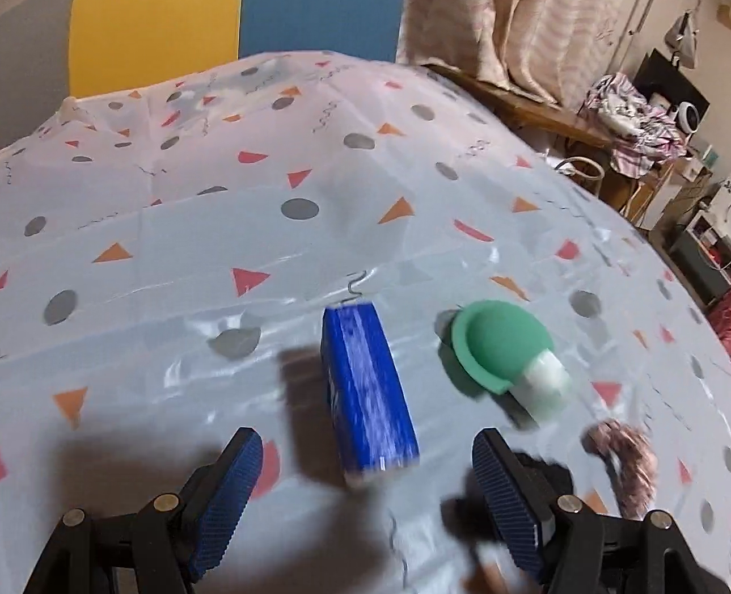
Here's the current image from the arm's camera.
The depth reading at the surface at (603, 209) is 0.425 m.
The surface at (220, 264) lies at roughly 0.221 m from the camera.
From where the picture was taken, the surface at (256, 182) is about 0.308 m away.
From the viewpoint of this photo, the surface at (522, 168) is 0.392 m away.
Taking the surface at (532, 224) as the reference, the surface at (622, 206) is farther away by 1.169 m.
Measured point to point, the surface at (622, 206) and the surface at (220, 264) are 2.033 m apart.
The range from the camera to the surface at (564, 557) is 0.048 m.
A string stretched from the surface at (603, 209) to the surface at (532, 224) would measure 0.218 m.
